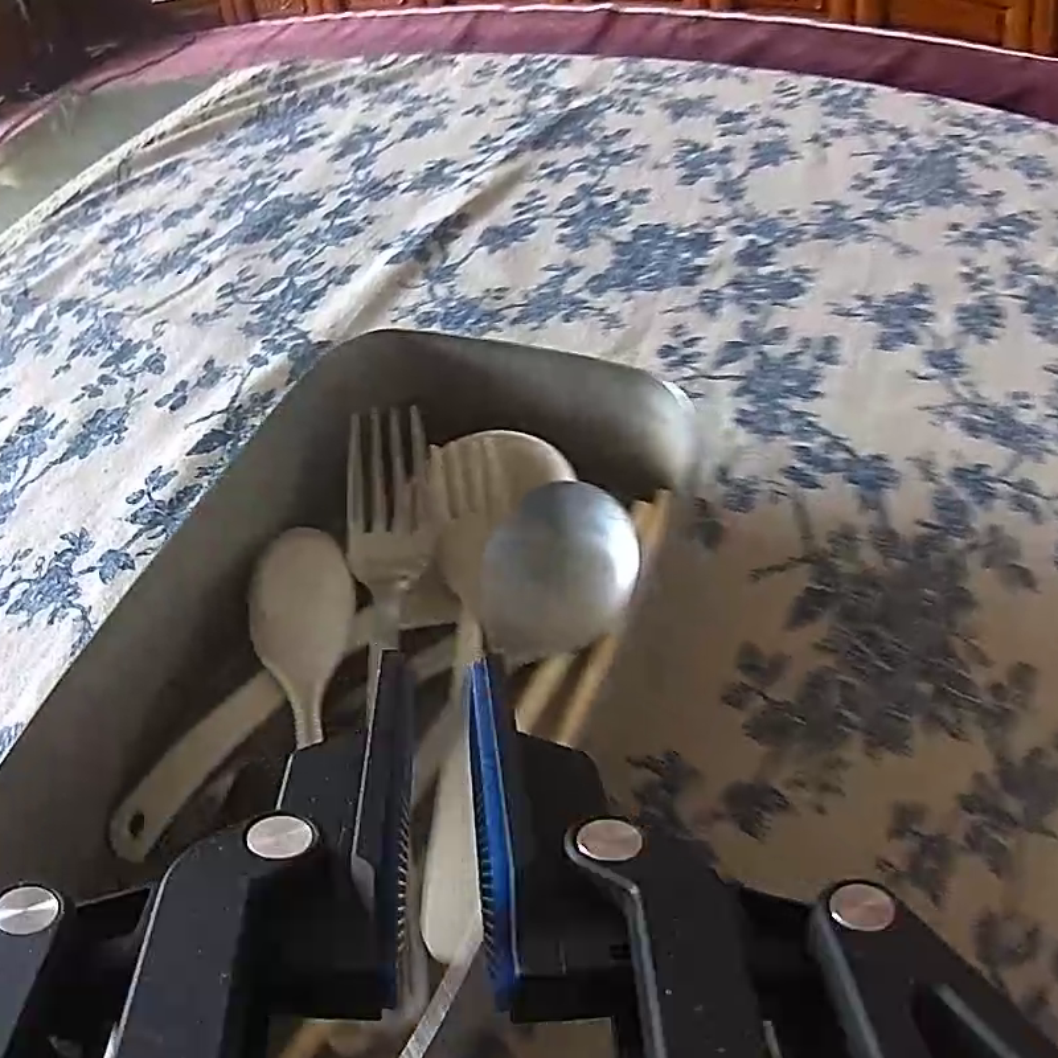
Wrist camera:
With a barrier placed midway between the metal spoon near (561, 574) and the metal fork near (385, 488), which side of it in the image, left or right, would the arm reach to grab the metal spoon near (561, 574)?
right

If a cloth is pulled across the picture starting from the right edge, which gets covered first: the metal spoon near (561, 574) or the metal fork near (385, 488)?
the metal spoon

